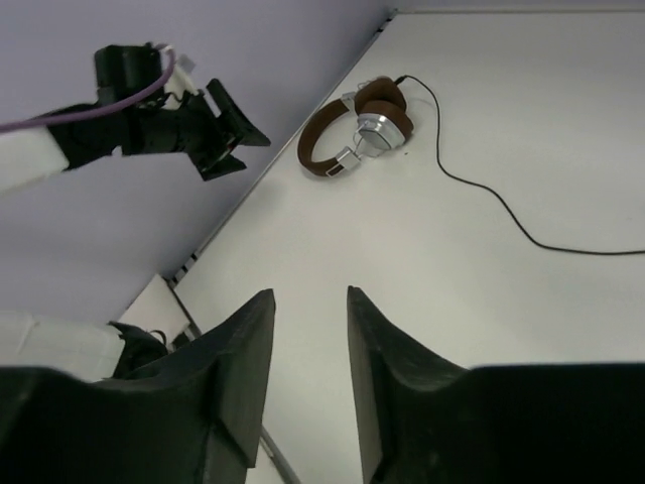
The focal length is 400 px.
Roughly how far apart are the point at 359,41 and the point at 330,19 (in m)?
0.084

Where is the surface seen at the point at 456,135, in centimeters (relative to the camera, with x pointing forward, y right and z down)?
(55.1, 18.3, -15.2)

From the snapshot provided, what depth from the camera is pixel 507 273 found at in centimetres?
42.0

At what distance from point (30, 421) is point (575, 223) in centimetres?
47.0

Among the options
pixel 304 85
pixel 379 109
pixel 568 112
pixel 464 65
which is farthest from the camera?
pixel 304 85

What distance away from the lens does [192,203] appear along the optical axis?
77.4cm

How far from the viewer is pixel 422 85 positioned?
24.12 inches

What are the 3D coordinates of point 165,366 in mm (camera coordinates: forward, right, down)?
(78, -31, 24)

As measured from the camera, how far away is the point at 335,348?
49.1cm

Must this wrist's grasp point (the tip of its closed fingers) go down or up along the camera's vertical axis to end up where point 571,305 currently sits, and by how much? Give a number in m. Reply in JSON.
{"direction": "down", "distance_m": 0.037}

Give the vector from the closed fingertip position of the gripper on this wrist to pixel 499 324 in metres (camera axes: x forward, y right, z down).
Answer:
(0.251, 0.182, 0.061)

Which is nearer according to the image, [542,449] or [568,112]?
[542,449]

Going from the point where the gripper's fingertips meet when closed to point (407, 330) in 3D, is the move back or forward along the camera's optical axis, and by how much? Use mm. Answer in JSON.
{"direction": "forward", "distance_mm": 302}

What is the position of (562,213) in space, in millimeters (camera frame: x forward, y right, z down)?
(419, 253, -34)

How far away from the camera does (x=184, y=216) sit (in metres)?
0.775

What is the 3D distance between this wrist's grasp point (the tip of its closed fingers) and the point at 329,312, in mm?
381

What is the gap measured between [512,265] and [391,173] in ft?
0.748

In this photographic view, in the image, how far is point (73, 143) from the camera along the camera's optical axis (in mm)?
400

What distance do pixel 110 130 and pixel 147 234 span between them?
1.184 feet

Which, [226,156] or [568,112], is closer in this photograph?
[568,112]

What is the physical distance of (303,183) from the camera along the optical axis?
26.94 inches

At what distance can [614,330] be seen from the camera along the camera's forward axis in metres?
0.345

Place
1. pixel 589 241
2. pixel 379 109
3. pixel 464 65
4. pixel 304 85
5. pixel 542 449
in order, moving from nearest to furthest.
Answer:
pixel 542 449 → pixel 589 241 → pixel 379 109 → pixel 464 65 → pixel 304 85

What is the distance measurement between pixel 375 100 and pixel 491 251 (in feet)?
0.909

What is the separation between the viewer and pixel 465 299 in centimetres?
43.1

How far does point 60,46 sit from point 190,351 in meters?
0.664

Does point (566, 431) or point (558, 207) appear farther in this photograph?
point (558, 207)
